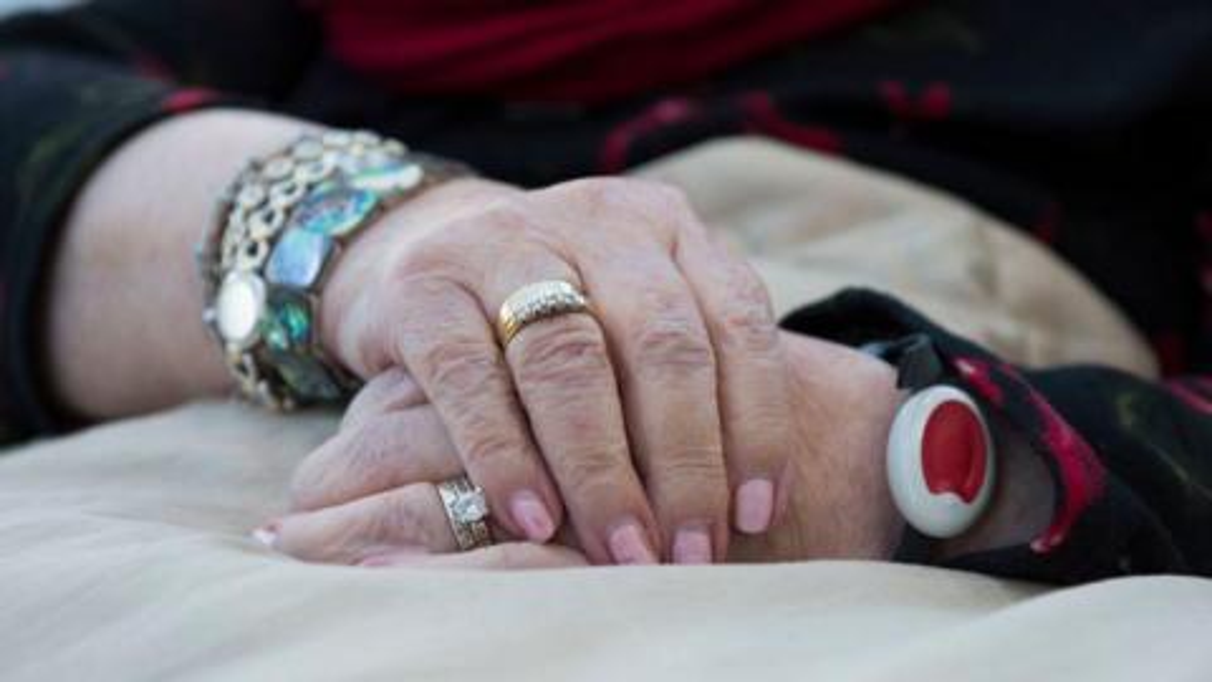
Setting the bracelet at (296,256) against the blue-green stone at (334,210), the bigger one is the bracelet.
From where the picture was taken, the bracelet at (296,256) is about 592 millimeters away.
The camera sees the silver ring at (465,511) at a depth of 503 millimeters.
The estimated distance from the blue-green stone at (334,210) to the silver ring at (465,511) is 121 millimeters.
